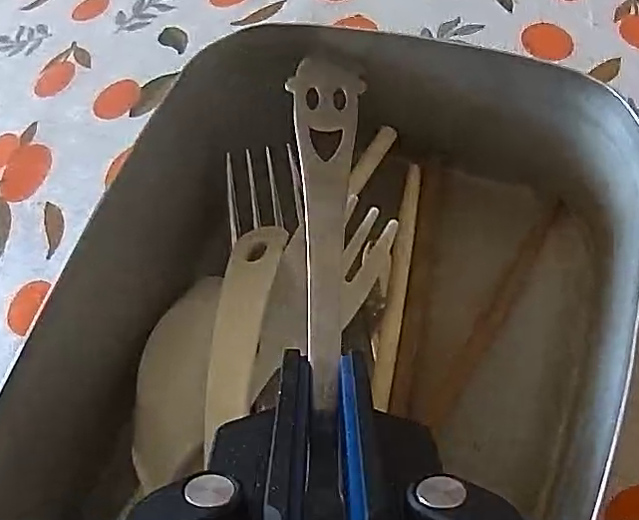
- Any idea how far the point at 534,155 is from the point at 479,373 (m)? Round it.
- The distance from the point at 534,155 to the point at 479,373 is 0.06 m.
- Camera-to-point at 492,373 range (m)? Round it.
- The point at 492,373 appears at a camera distance of 0.16 m.
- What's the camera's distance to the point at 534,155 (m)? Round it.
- The depth of the point at 534,155 is 0.16 m.
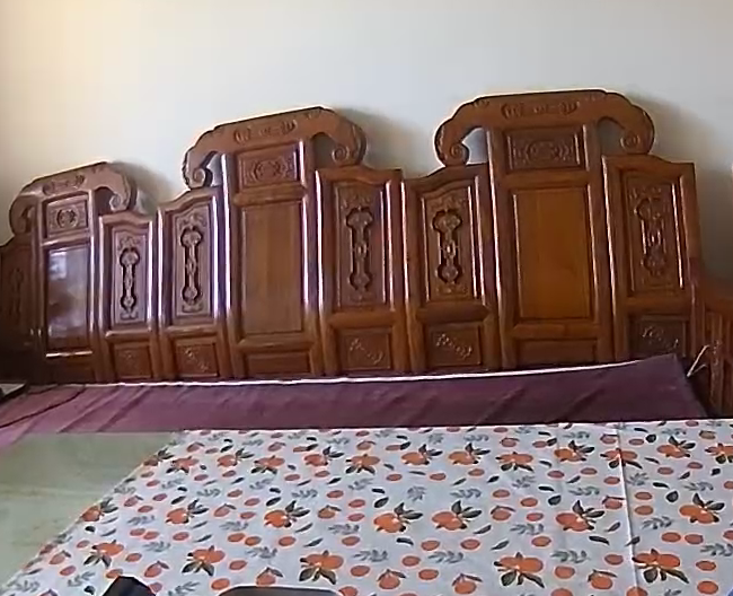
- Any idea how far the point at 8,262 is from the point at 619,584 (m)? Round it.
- The distance from the point at 8,262 to the point at 619,584 is 2.14 m.
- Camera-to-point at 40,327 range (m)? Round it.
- The point at 40,327 appears at a camera distance of 2.07 m.
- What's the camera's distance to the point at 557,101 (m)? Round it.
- The depth of the point at 557,101 is 1.57 m.
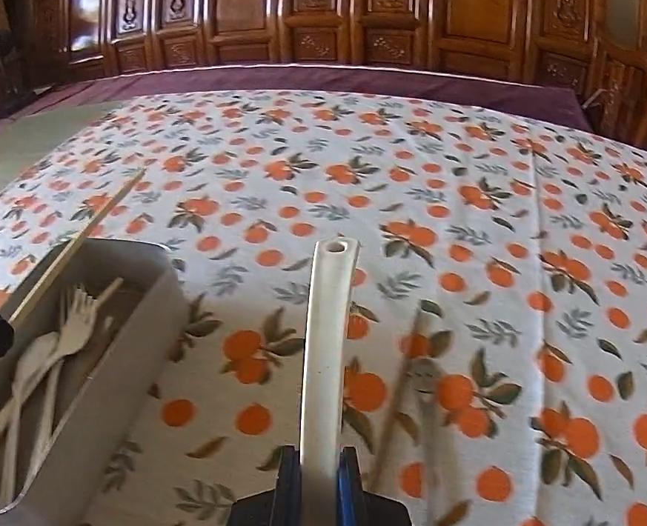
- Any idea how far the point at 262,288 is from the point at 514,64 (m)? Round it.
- The distance from the point at 262,288 to the point at 514,64 is 1.11 m.
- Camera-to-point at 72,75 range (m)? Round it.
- The point at 72,75 appears at a camera distance of 1.60 m.
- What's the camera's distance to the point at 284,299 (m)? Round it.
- The depth of the point at 284,299 is 0.33 m.
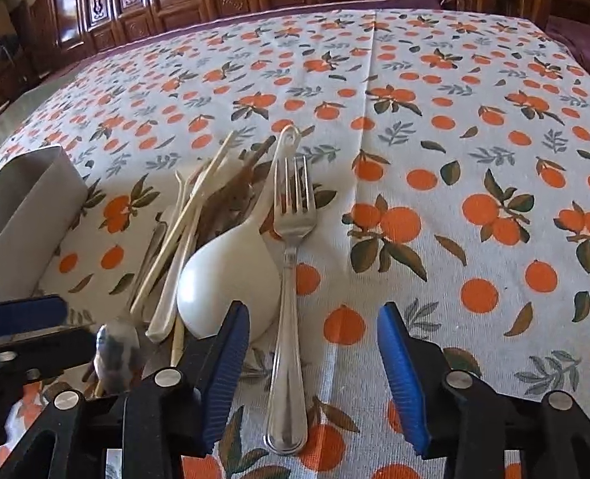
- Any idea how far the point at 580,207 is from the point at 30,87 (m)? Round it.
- The distance from the point at 580,207 to the point at 30,87 is 2.09 m.
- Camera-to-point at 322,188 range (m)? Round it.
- The point at 322,188 appears at a camera distance of 0.24 m.
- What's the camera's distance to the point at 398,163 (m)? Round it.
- The depth of the point at 398,163 is 0.24 m.
